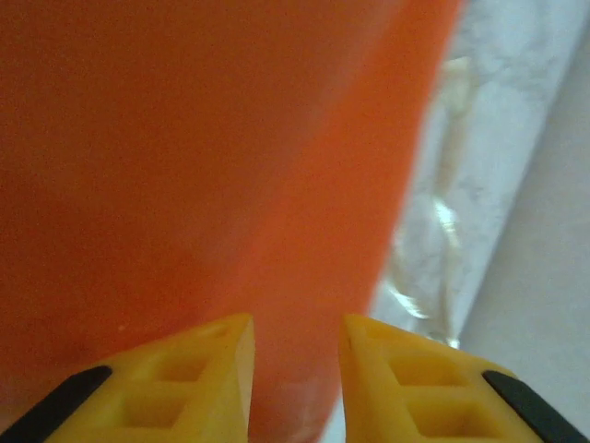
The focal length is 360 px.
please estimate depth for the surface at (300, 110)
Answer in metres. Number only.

0.153

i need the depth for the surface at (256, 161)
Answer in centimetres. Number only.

14.5

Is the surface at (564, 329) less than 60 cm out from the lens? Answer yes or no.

yes

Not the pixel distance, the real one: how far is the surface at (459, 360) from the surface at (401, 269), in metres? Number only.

0.227

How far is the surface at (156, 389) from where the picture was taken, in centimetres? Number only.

6.0

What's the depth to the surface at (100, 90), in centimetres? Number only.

10.0

